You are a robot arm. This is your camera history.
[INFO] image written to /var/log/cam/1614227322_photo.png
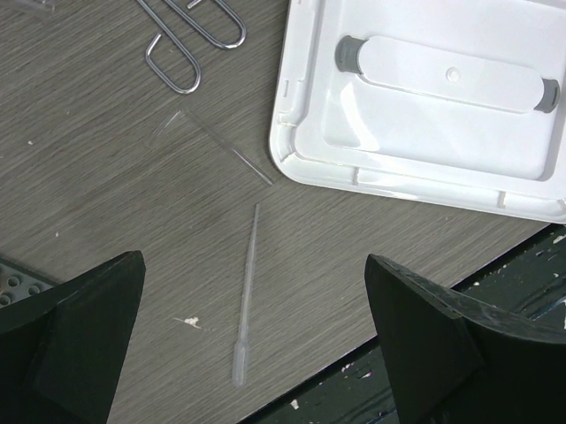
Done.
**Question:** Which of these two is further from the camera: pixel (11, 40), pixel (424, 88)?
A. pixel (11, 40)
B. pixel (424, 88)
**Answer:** B

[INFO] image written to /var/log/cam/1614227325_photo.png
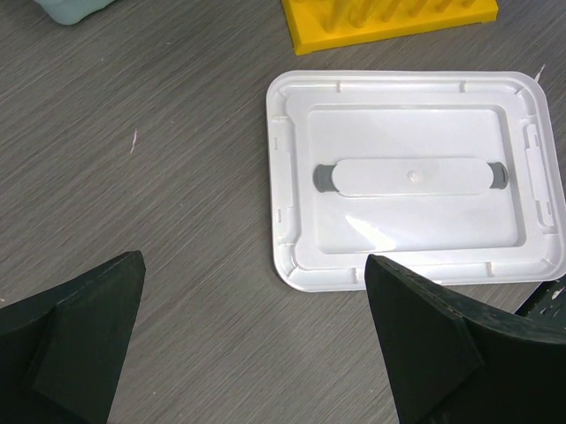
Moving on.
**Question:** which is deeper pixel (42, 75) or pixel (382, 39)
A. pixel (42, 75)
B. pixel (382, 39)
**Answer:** B

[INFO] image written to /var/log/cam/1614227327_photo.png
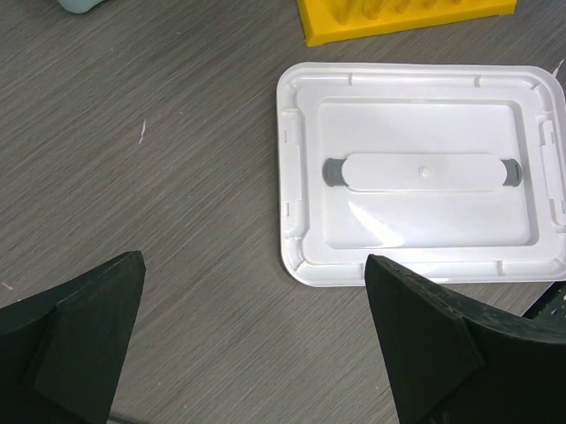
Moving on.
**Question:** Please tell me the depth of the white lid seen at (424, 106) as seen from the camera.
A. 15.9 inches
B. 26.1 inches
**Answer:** A

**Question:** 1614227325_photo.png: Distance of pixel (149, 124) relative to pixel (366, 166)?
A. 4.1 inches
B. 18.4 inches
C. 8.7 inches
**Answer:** C

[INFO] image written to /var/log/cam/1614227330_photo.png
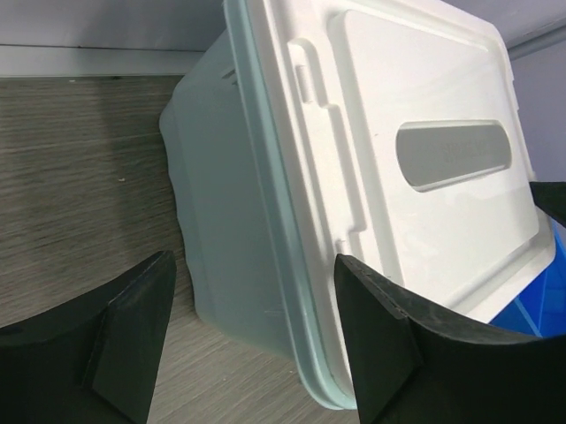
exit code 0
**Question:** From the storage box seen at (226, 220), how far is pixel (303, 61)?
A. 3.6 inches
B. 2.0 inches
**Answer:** A

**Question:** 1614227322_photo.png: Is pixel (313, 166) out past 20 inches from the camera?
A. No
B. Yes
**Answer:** A

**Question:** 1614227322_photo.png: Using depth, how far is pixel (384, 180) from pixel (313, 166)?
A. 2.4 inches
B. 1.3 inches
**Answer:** A

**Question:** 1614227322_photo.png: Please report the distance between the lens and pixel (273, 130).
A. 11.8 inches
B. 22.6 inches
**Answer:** A

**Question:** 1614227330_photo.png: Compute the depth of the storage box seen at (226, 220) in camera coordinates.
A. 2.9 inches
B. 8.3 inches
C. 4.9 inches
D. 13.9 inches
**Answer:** B

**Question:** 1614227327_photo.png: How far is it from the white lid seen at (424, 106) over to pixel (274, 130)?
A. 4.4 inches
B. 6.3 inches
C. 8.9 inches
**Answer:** B

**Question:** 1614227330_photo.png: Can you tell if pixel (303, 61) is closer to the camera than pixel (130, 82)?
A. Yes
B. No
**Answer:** A

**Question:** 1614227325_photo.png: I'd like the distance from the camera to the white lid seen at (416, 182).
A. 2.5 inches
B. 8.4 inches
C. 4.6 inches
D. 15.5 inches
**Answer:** D

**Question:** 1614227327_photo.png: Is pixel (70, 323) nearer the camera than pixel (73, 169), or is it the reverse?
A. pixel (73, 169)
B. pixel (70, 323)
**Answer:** B

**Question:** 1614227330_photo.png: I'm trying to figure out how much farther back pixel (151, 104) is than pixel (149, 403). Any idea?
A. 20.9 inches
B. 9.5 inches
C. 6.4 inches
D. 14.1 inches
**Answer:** C

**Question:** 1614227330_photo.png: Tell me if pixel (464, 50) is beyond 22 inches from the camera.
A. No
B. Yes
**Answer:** A

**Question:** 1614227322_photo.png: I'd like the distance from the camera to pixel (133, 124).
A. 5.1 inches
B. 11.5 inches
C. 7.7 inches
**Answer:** B

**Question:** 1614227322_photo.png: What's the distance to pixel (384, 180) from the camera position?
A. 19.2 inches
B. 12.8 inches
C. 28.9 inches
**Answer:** B

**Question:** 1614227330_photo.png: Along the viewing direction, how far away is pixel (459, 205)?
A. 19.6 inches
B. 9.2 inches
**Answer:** B

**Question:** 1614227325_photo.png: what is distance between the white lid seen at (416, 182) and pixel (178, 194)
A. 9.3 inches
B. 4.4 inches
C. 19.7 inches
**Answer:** A

